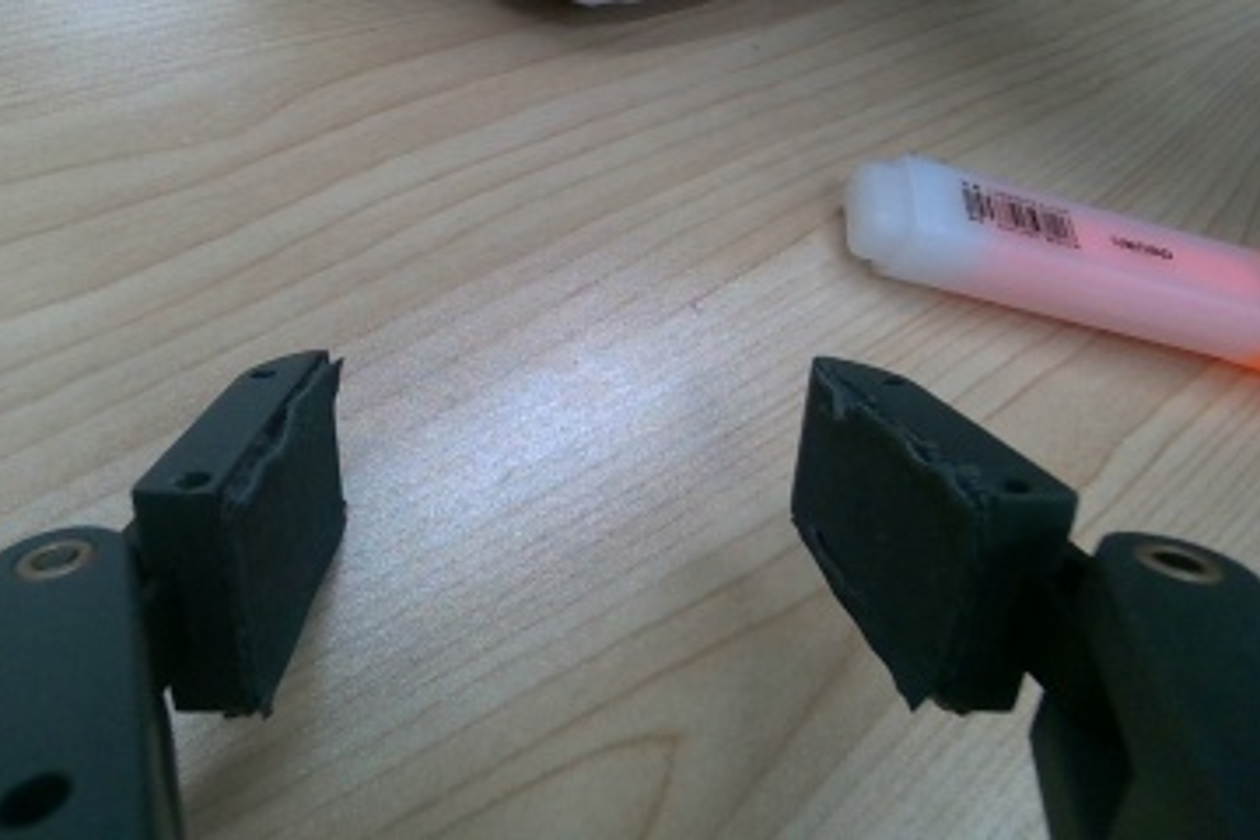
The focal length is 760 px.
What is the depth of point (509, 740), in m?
0.096
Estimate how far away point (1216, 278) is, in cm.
14.4
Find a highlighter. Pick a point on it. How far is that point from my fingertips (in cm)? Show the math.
Where the fingertips would meet: pixel (589, 433), depth ≈ 11.2 cm
Highlighter: pixel (957, 232), depth ≈ 13.8 cm
Ahead = object depth - fingertip depth = 13.8 - 11.2 = 2.6 cm
Right of the fingertips ≈ 7.0 cm
Down from the fingertips ≈ -3.6 cm
Total distance = sqrt(ahead^2 + right^2 + down^2) = sqrt(2.6^2 + 7.0^2 + (-3.6)^2) = 8.3 cm
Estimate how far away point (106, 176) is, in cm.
12.6
